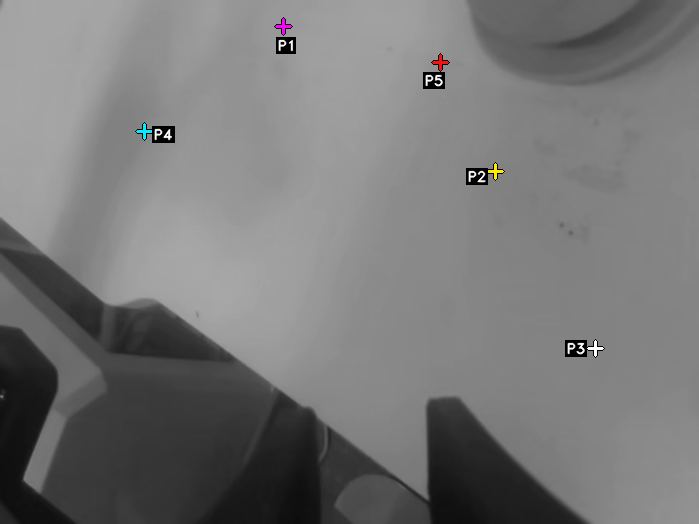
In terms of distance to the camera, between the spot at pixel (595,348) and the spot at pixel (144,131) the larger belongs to the spot at pixel (144,131).
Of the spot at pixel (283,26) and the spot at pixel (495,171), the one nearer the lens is the spot at pixel (495,171).
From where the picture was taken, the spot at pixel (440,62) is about 33 centimetres away.
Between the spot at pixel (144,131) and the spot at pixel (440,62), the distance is 30 centimetres.
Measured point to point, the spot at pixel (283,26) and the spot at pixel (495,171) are 23 centimetres apart.
